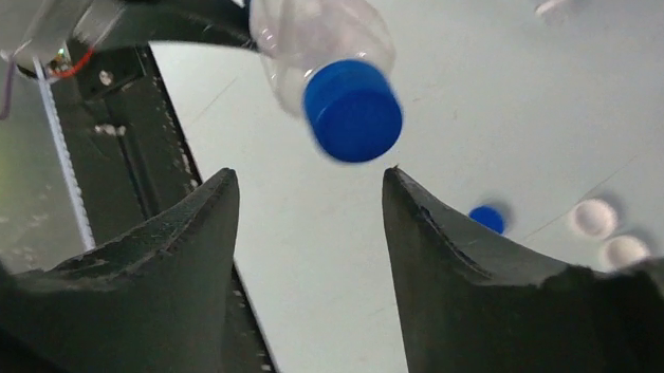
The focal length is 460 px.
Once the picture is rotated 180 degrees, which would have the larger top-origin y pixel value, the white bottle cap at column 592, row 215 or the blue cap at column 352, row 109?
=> the blue cap
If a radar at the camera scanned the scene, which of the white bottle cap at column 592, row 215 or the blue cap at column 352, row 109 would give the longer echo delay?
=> the white bottle cap
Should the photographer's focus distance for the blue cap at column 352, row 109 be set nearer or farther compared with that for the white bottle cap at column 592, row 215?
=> nearer
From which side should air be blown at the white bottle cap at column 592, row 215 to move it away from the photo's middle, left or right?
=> left
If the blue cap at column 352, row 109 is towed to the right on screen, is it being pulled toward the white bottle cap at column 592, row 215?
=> yes
